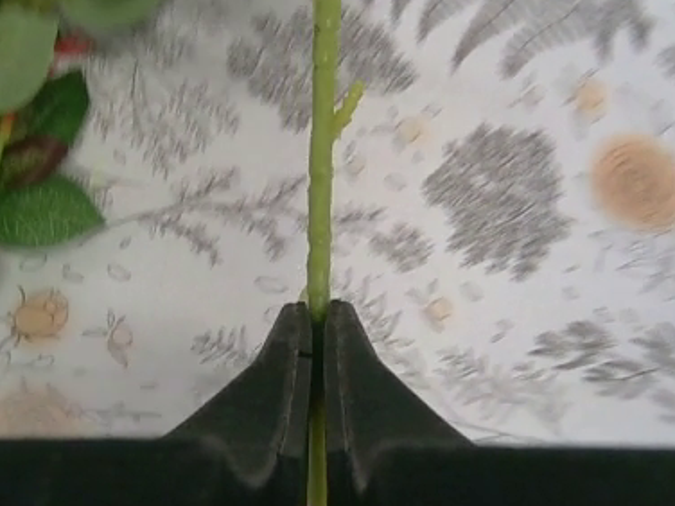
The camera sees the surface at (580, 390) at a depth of 269 mm.
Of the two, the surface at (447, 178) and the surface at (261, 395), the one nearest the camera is the surface at (261, 395).
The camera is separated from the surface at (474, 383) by 265 mm.
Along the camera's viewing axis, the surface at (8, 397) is 244 mm out.
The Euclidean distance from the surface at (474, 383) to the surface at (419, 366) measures 22 mm.
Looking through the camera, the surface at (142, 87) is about 273 mm away.
